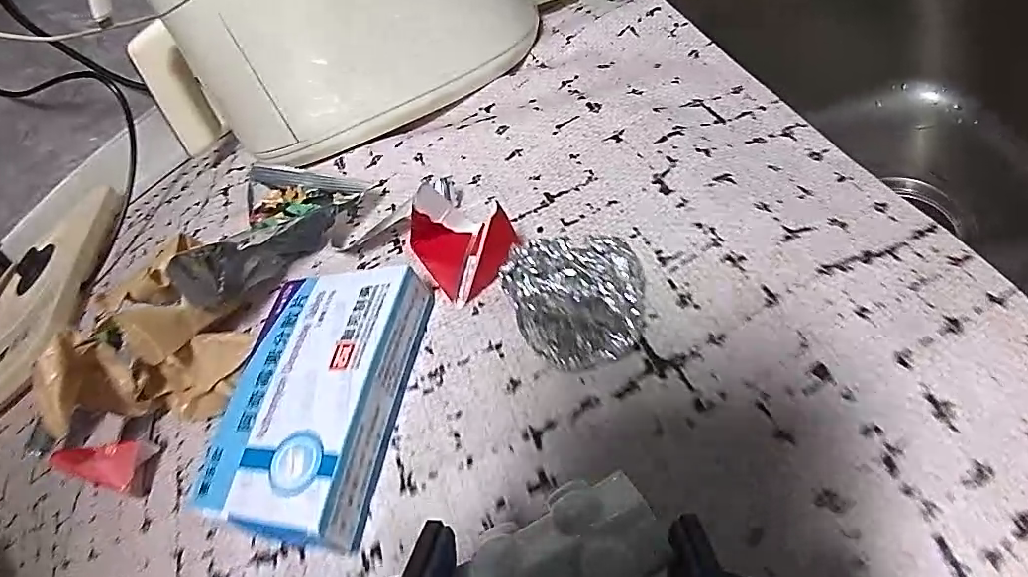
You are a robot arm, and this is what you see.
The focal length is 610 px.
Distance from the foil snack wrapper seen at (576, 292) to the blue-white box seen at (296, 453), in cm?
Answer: 10.4 cm
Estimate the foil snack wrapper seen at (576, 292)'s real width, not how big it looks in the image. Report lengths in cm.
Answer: 4.2 cm
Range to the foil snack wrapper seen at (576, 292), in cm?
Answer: 19.2 cm
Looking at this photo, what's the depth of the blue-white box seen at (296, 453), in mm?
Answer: 182 mm
